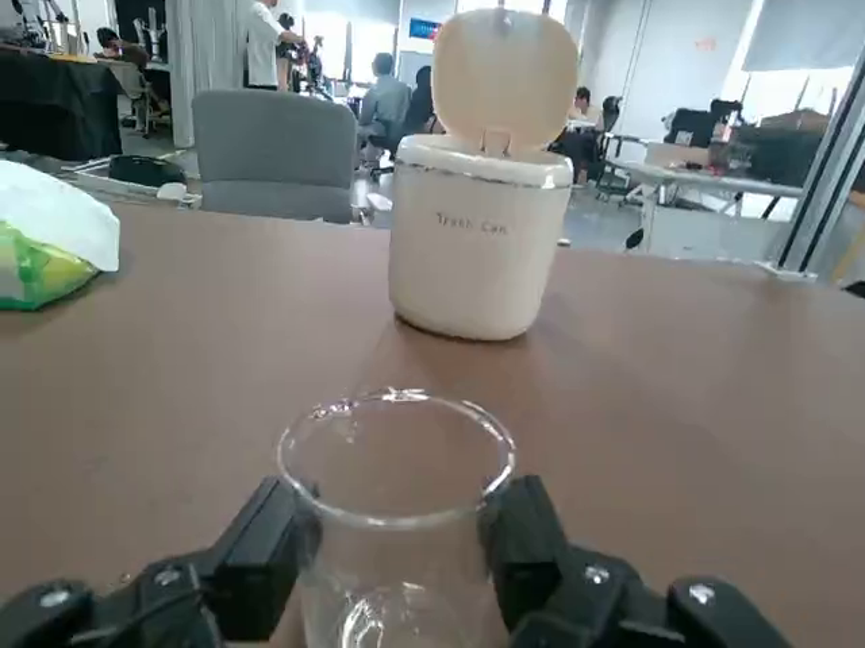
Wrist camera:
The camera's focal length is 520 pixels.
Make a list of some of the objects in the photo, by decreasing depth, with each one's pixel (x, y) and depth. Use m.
black office chair: [611, 105]; 5.496 m
gray office chair: [131, 81]; 5.279 m
black tablecloth: [62, 110]; 3.964 m
white desk: [653, 180]; 2.268 m
gray office chair: [261, 153]; 1.479 m
green tissue pack: [56, 238]; 0.381 m
white trash can: [480, 207]; 0.351 m

